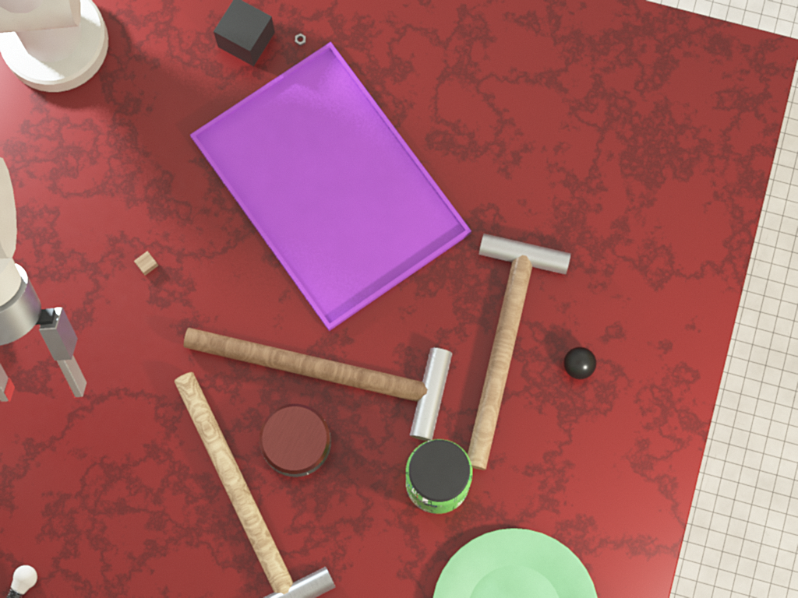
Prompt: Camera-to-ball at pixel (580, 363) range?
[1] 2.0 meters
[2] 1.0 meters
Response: 1

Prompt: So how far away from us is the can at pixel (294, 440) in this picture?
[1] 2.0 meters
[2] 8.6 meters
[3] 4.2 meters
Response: 1

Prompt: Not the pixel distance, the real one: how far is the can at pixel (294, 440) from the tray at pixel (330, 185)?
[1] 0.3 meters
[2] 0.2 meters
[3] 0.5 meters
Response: 1

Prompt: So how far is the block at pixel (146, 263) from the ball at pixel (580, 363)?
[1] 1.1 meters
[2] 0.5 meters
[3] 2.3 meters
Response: 2

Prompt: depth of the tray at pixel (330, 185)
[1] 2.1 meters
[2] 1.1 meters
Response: 1

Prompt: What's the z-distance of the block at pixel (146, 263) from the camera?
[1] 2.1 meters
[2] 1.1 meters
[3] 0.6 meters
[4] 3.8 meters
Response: 1

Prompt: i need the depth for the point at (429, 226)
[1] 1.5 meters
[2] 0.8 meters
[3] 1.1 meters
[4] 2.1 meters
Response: 4

